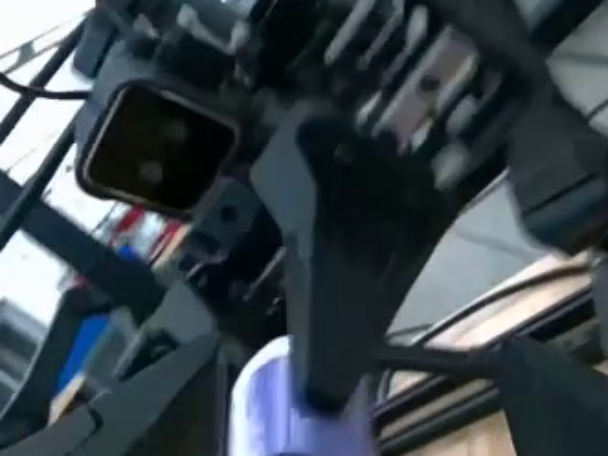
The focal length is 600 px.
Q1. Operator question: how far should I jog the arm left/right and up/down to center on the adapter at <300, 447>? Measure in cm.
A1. left 1.2 / down 2.2

